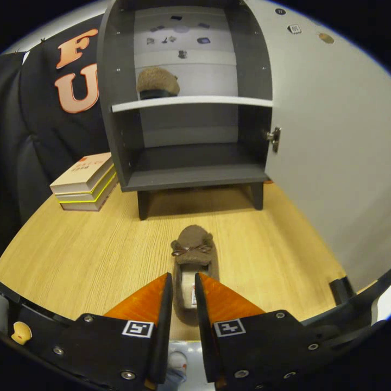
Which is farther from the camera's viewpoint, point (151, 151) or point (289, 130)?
point (151, 151)

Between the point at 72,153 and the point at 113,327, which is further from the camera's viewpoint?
the point at 72,153

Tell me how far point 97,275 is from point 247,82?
716mm

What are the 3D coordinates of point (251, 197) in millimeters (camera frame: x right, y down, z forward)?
(171, 7, 523)

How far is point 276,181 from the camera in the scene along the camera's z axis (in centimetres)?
36.8

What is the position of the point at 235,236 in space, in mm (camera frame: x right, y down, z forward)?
(90, 105, 387)

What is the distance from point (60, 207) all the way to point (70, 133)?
0.480m

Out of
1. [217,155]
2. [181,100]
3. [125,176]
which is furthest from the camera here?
[217,155]

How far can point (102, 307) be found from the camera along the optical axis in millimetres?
223

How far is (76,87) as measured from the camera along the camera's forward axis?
542 mm

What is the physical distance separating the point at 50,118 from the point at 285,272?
118.8cm

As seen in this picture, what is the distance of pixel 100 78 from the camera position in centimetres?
22.6

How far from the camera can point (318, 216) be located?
24.1cm

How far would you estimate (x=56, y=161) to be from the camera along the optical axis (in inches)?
30.16

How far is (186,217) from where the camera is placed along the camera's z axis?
0.453 meters

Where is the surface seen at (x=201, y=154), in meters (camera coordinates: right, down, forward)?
(0.022, -0.144, 0.533)

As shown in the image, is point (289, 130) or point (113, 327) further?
point (289, 130)

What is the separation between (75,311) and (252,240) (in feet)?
1.337

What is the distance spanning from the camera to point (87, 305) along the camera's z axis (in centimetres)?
22.0

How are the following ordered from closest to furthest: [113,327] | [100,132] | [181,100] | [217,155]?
[113,327] → [181,100] → [217,155] → [100,132]

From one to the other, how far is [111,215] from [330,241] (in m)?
0.524

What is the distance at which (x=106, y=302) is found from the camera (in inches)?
9.26

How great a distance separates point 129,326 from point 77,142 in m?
0.975
